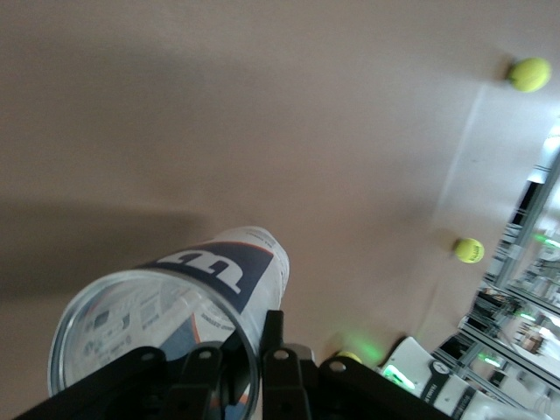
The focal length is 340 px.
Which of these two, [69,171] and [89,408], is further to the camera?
[69,171]

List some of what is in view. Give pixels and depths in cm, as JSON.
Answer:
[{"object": "can", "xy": [166, 297], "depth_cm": 20.3}]

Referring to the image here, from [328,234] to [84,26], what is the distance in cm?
37.8

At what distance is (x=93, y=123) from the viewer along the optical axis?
0.243 m

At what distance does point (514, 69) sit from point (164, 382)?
2.872ft

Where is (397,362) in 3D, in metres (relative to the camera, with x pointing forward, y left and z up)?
(0.926, -0.316, -0.409)

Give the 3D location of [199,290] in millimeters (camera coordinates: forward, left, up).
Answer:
(128, 31, -29)

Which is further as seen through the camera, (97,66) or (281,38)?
(281,38)

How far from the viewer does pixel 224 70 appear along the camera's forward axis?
29.4 cm

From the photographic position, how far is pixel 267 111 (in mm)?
342

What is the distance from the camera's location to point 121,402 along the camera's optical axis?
0.096 metres

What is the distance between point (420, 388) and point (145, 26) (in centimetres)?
97.7

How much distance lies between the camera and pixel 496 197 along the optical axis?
107.7cm

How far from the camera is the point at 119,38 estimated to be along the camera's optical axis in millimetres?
233

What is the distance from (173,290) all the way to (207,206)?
14.1cm

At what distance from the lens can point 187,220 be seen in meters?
0.329

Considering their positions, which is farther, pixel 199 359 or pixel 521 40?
pixel 521 40

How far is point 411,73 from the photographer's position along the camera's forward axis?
1.600ft
